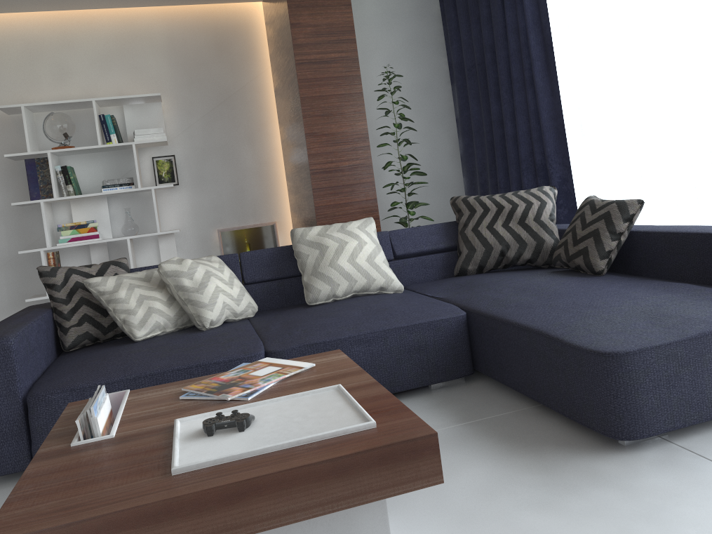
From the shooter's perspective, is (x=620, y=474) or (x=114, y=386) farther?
(x=114, y=386)

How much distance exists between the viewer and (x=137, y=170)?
472cm

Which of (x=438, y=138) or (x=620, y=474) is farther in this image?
(x=438, y=138)

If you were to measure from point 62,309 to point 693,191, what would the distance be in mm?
3117

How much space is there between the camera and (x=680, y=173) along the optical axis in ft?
10.8

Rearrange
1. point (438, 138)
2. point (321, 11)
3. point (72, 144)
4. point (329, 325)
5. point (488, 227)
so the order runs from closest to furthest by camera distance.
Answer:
point (329, 325) → point (488, 227) → point (321, 11) → point (72, 144) → point (438, 138)

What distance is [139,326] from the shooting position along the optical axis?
2.66 metres

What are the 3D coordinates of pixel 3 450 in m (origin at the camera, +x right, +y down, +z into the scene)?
(-1.19, 0.62, 2.16)

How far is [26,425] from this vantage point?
7.17ft

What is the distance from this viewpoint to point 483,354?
2.52m

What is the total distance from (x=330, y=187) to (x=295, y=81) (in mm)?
777

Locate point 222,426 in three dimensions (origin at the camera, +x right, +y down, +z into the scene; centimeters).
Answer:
(-29, 34, 137)

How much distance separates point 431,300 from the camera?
2825mm

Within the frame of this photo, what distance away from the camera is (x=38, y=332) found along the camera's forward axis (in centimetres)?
248

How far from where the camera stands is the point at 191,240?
5170mm

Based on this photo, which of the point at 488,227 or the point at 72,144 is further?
the point at 72,144

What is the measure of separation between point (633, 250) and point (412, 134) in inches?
118

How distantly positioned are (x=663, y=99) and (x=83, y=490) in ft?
10.9

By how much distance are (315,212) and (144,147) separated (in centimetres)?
174

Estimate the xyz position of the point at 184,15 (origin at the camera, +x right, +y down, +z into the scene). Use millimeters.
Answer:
(-1437, -2099, 5012)

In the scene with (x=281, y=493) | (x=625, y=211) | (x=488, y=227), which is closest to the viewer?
(x=281, y=493)

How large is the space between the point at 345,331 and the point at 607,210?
52.9 inches

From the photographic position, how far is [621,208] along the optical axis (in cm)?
276
